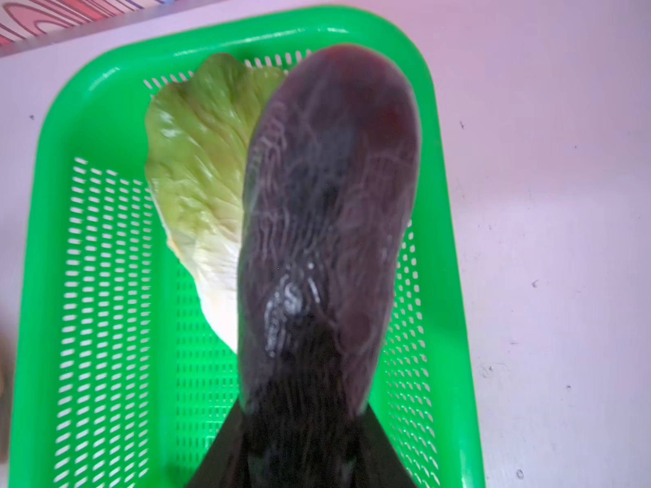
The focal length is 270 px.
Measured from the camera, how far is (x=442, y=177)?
0.508 feet

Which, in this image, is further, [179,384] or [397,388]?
[179,384]

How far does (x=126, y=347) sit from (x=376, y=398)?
210 millimetres

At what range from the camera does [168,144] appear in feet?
0.486

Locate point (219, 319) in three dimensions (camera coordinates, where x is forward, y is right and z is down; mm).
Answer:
(179, -73, 48)

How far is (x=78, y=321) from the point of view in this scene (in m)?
0.183

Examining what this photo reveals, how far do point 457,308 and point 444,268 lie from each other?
0.020 meters

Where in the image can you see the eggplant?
(327, 212)

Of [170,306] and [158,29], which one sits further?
[158,29]

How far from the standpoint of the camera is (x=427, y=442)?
0.160 m

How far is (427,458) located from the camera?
0.524 ft

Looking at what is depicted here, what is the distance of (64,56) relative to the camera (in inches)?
11.81

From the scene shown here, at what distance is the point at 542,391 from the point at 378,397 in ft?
0.412

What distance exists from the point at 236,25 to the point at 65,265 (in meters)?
0.196

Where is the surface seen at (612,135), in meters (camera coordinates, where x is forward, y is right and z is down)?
(0.250, 0.236, -0.085)

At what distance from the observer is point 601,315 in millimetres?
232

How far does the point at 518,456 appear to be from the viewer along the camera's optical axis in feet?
0.732

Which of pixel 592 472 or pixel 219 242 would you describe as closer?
pixel 219 242
